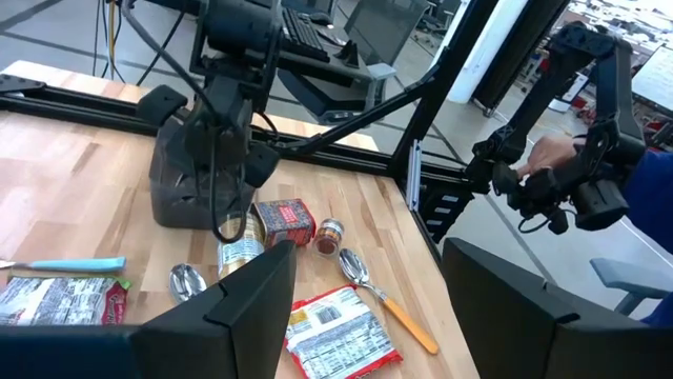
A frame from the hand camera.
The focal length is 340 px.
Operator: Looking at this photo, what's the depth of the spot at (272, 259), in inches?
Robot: Estimated at 3.5 in.
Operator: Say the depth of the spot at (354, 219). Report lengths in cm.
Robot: I'd say 63.0 cm.
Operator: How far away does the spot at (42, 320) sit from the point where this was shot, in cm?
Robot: It's roughly 29.9 cm from the lens.
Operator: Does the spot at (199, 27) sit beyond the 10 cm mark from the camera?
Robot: Yes.
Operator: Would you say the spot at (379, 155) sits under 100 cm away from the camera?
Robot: Yes.
